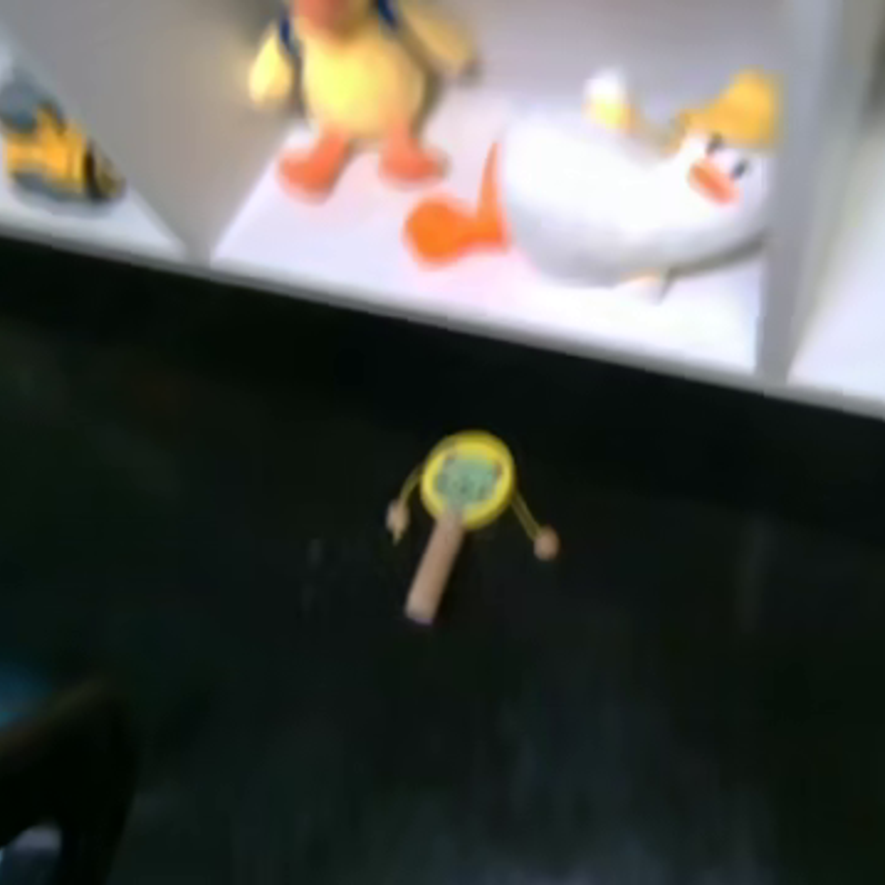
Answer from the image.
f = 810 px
With image rows numbered from the top starting at zero, is the row number of the plush duckling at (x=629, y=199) smaller than that of the wooden handle? -> yes
In the camera image, which way does the gripper travel when it goes straight from the plush duckling over to the wooden handle: right or left? -> left
Suppose the image is a map with north at the bottom. Is the wooden handle north of the plush duckling? -> yes
Counting items across the picture from one side, which side, right or left, should you count from for the wooden handle to be counted before the plush duckling? -> left
